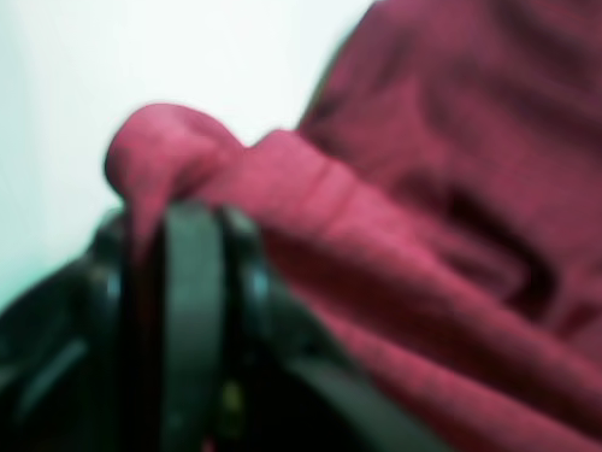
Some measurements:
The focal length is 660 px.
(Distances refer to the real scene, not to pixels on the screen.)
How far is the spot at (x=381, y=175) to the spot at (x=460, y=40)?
0.058 m
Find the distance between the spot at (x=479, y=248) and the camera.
0.228 m
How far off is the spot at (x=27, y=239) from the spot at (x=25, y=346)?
0.151 m
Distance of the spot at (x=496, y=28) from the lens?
0.248 m
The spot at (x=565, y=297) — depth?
0.224 m
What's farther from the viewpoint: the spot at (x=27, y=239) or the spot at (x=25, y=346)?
the spot at (x=27, y=239)
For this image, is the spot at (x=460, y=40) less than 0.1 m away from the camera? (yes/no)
no
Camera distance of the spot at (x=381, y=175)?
0.225 m
